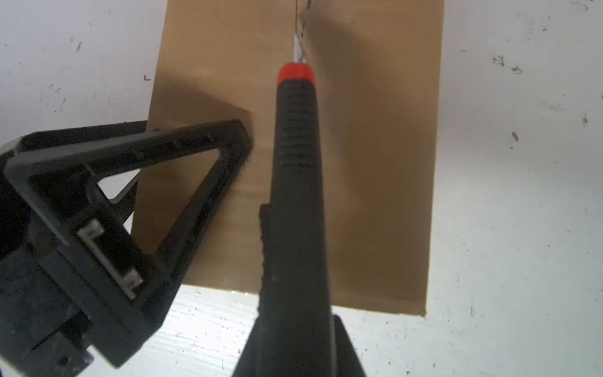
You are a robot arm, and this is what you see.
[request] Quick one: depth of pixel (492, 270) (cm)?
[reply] 30.8
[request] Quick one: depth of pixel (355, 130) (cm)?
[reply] 13.8
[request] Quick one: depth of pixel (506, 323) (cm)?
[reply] 30.9
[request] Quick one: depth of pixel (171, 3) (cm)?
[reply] 13.7
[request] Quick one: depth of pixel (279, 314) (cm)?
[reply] 6.0
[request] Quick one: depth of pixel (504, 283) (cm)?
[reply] 30.9
